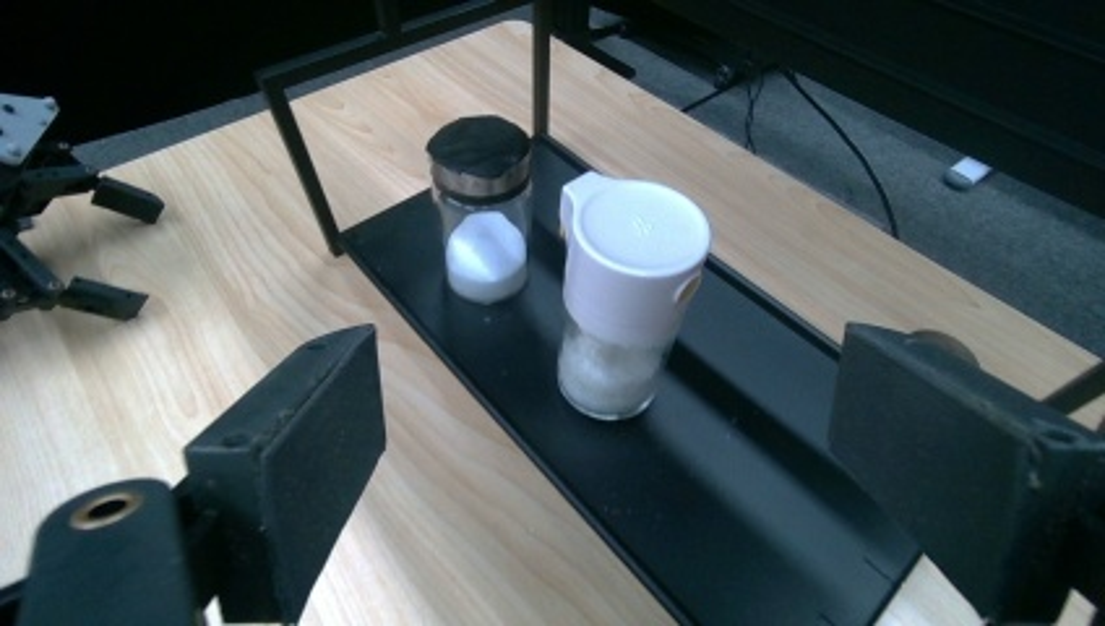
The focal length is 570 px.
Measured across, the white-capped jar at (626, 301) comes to 2.2 inches.
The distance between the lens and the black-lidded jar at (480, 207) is 12.2 inches.
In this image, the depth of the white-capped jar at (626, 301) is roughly 9.3 inches.
